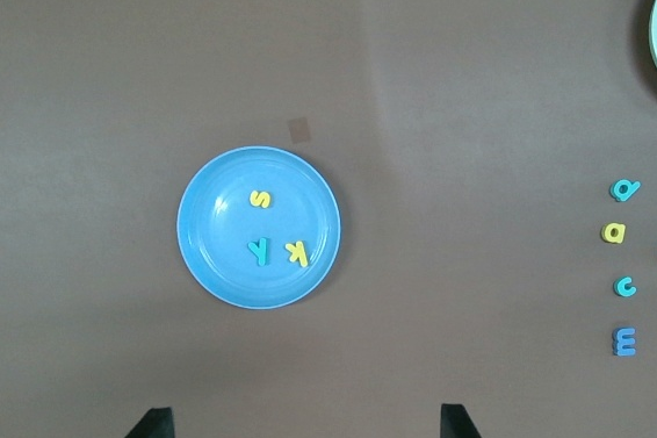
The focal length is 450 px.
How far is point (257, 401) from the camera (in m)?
0.59
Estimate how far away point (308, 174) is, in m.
0.55
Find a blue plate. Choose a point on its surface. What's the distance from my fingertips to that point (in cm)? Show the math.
Where the fingertips would meet: at (309, 414), depth ≈ 16.4 cm
Blue plate: at (235, 228), depth ≈ 56.4 cm
Ahead = object depth - fingertip depth = 56.4 - 16.4 = 40.0 cm
Right of the fingertips ≈ -11.8 cm
Down from the fingertips ≈ -8.2 cm
Total distance = sqrt(ahead^2 + right^2 + down^2) = sqrt(40.0^2 + (-11.8)^2 + (-8.2)^2) = 42.5 cm
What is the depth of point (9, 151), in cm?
55.8
